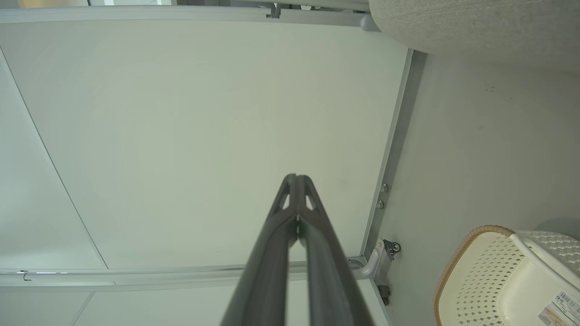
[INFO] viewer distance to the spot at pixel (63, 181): 0.602 metres.
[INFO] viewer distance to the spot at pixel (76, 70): 0.461 metres.
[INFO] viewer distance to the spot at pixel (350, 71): 0.516 metres.
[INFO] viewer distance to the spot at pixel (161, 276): 0.814 metres.
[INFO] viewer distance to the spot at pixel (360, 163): 0.626 metres.
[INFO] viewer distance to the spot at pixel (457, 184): 0.438 metres.
